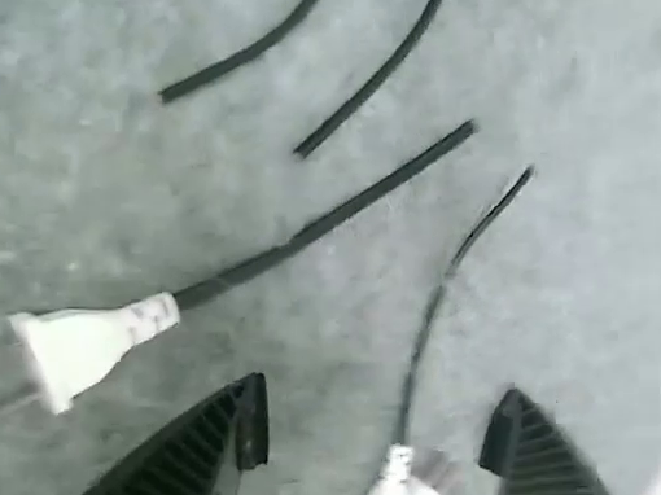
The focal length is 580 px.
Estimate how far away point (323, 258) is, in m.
0.202
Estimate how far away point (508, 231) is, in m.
0.282
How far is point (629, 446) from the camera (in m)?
0.451
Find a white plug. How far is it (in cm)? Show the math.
Location: (71, 347)
Endpoints: (29, 367), (177, 309)
Apparent size = sqrt((177 - 29)^2 + (367 - 309)^2) = 159 px
True size ≈ 4.1 cm
Distance from the camera = focal length * true size / apparent size = 580 * 4.1 / 159 = 15.0 cm
